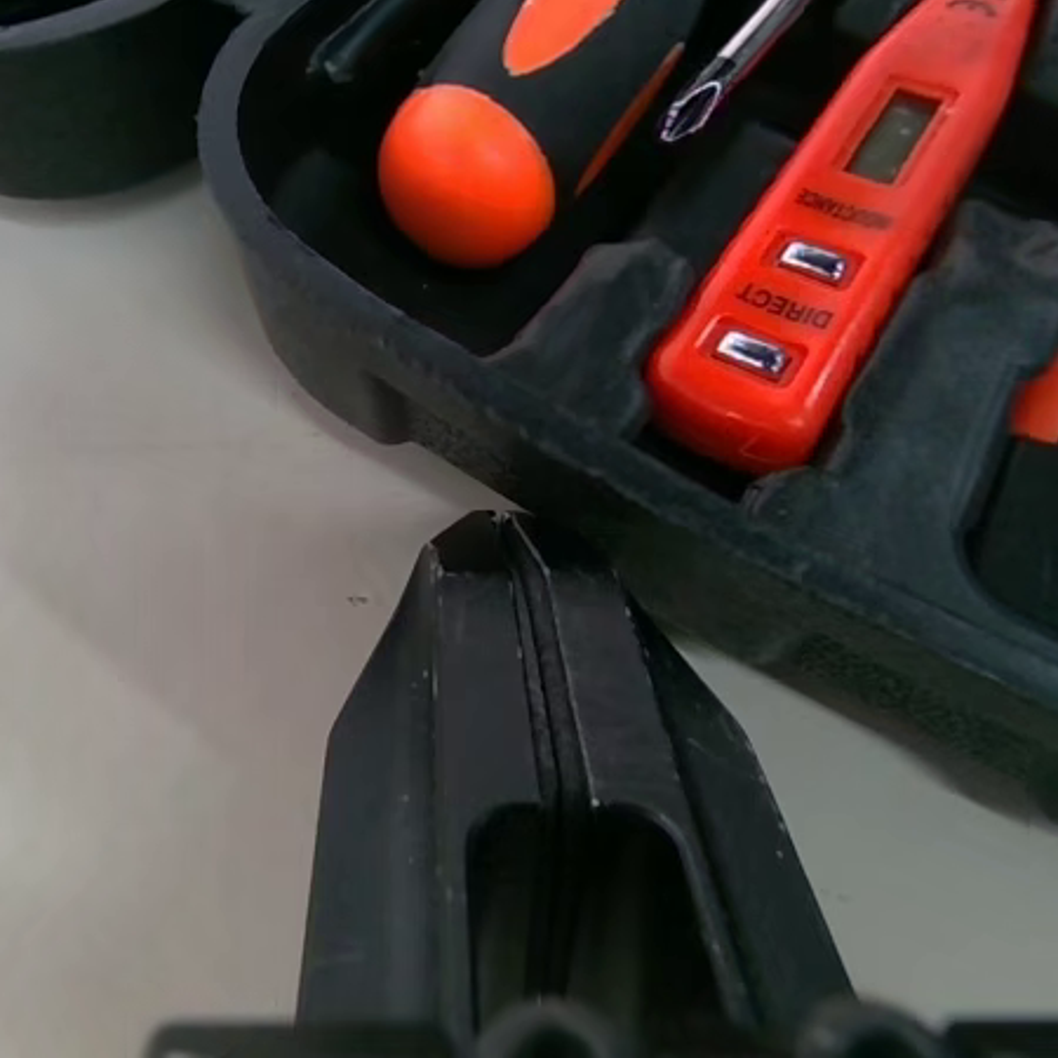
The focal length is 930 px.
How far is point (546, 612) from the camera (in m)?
0.075
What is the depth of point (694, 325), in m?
0.091
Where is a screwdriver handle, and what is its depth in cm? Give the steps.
Pixel: (497, 121)
Edges: (469, 17), (627, 132)
Span in pixels = √((627 − 469)² + (132 − 17)²) = 195 px
Actual span ≈ 2.2 cm
Depth = focal length × actual span ÷ span in pixels = 930 × 2.2 ÷ 195 = 10.5 cm
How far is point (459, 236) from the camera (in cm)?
10.2
